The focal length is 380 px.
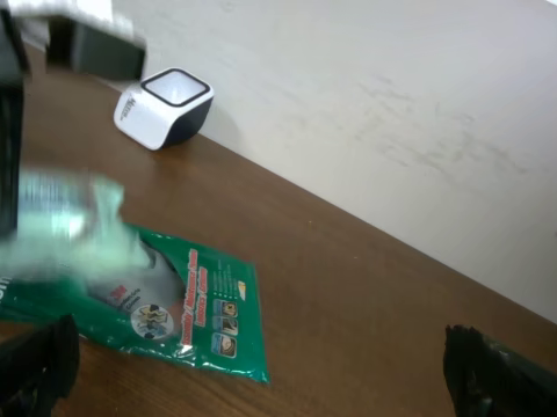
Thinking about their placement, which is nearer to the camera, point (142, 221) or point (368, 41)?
point (142, 221)

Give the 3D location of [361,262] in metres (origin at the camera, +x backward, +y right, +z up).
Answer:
(-0.519, 0.111, -0.073)

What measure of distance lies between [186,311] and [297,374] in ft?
0.354

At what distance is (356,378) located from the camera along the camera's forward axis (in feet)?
1.119

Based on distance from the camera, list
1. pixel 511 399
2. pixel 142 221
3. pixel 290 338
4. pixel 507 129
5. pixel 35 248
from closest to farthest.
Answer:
pixel 511 399
pixel 35 248
pixel 290 338
pixel 142 221
pixel 507 129

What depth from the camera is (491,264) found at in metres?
0.643

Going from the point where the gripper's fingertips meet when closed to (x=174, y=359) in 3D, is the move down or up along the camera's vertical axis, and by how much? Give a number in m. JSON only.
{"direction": "down", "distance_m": 0.071}

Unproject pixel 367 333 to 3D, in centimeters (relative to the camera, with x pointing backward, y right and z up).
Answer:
(-40.1, 9.2, -13.1)

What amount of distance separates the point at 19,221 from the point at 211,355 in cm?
15.5

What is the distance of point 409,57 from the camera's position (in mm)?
548

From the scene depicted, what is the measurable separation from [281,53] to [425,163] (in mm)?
279

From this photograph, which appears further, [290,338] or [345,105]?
[345,105]

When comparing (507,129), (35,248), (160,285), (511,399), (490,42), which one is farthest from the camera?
(507,129)

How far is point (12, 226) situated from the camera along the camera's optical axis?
189 millimetres

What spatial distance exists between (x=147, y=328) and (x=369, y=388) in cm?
20.2

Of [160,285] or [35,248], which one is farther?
[160,285]

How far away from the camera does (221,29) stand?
574 mm

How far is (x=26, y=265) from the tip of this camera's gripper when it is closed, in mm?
192

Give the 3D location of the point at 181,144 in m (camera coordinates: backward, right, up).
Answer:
(-0.570, -0.149, 0.099)

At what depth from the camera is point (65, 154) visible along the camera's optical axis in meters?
0.417

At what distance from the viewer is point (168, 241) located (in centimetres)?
35.1

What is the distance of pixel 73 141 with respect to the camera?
44.5cm

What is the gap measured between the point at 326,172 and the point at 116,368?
1.501 ft

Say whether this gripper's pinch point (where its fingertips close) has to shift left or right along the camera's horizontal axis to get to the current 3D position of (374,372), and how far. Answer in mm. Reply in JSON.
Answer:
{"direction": "right", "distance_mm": 96}

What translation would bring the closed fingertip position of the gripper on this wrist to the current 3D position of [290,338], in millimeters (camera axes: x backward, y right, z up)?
(-249, 18, -84)

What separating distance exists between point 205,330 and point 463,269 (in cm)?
52.0

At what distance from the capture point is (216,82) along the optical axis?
60.4 cm
